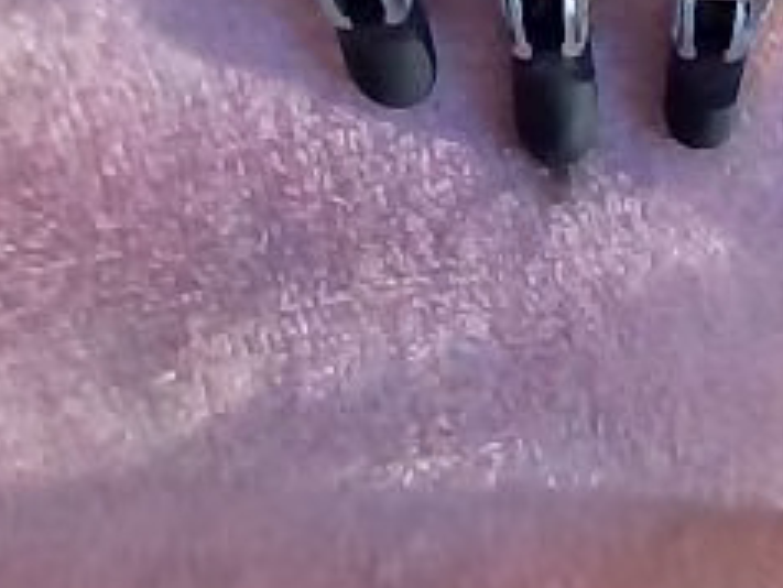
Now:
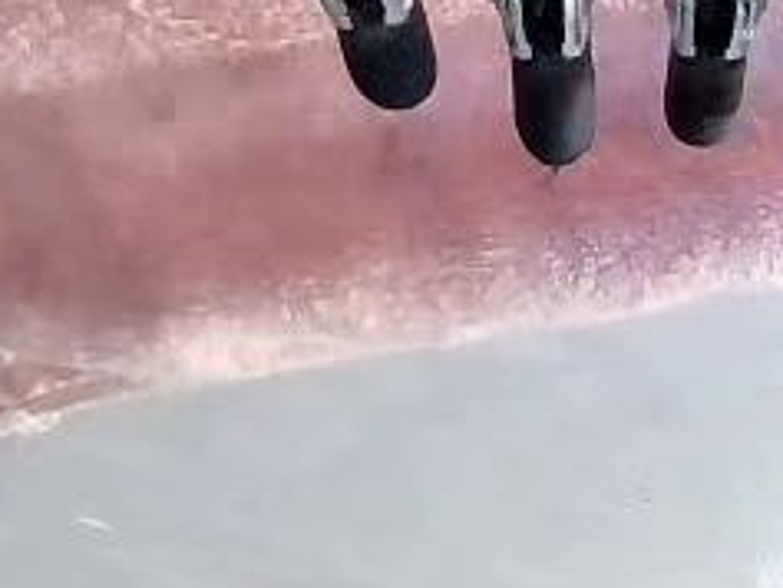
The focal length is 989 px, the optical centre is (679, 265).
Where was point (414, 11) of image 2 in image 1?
on the gripper
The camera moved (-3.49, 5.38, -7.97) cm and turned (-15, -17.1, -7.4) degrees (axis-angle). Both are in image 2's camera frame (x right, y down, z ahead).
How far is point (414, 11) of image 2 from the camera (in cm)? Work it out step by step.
In image 1: it moves with the camera, so can't triangulate
Depth: about 17.8 cm
